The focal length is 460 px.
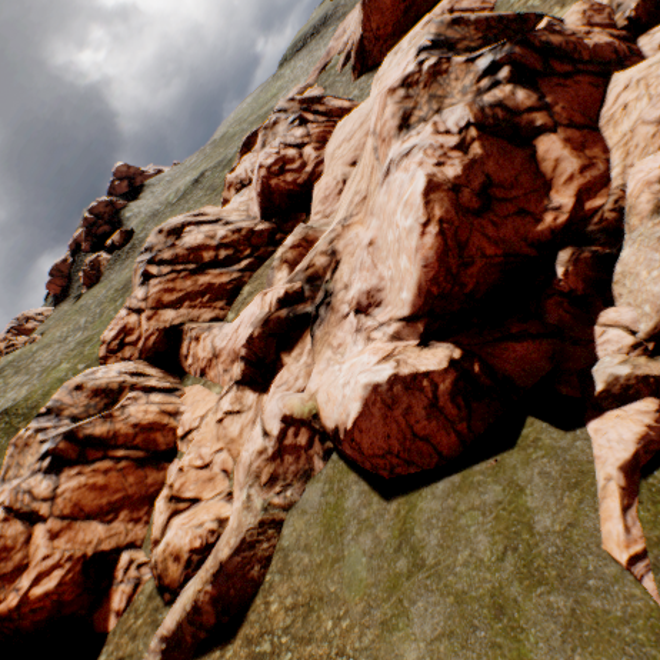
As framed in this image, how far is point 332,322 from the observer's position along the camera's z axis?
20.1 m

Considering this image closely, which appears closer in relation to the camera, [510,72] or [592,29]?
[510,72]

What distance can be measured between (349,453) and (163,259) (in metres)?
26.1

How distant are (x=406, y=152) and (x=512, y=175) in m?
3.95

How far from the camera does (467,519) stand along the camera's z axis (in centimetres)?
1210

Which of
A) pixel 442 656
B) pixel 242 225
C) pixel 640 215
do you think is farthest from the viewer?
pixel 242 225

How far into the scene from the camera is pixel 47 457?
24.2 metres

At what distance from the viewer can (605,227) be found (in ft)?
41.1

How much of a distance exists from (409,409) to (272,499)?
22.8ft

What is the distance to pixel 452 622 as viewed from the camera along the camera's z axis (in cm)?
1101

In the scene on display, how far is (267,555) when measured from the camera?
53.6 feet

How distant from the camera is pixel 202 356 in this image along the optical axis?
30053mm

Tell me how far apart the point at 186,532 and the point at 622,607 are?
50.4 ft

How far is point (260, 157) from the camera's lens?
36.5 m

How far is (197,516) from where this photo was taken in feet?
63.5

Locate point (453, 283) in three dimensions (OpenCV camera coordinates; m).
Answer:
(3.75, -1.43, 13.72)

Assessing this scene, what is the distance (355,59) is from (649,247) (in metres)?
45.7

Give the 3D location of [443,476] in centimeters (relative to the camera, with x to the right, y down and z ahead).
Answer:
(328, 419, 1331)

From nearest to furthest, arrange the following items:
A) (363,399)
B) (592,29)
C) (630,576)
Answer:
1. (630,576)
2. (363,399)
3. (592,29)

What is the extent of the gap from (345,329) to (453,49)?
12.3 metres

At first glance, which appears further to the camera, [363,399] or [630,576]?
[363,399]

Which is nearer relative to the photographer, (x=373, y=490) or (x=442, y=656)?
(x=442, y=656)

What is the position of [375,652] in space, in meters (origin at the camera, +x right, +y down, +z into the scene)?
(1.15, 8.12, 11.93)
